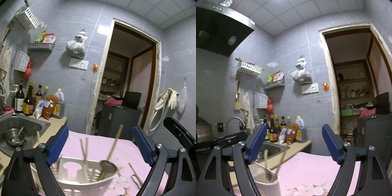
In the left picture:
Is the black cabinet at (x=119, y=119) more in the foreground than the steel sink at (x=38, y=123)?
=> nope
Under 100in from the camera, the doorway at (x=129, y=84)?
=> yep
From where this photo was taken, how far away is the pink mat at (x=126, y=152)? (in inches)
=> 16.7in
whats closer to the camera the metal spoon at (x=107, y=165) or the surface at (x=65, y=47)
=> the metal spoon at (x=107, y=165)
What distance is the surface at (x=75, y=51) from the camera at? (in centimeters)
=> 70.4cm
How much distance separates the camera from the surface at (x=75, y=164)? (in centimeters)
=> 27.3cm
